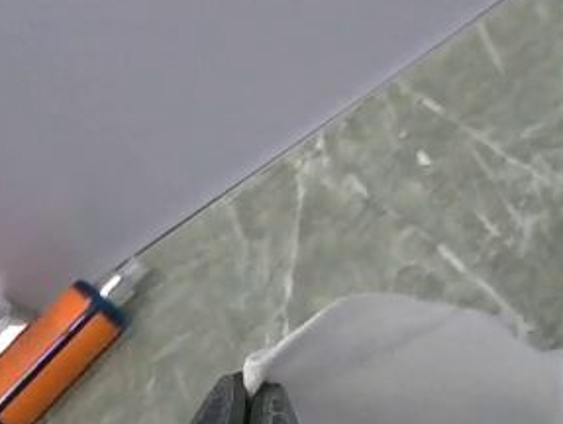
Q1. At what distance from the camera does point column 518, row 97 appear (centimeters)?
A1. 66.4 cm.

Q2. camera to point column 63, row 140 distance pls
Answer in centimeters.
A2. 58.5 cm.

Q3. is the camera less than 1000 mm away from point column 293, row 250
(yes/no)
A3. Yes.

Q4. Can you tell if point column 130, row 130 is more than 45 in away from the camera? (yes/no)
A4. No.

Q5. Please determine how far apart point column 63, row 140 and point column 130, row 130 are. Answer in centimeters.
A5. 5.3 cm.

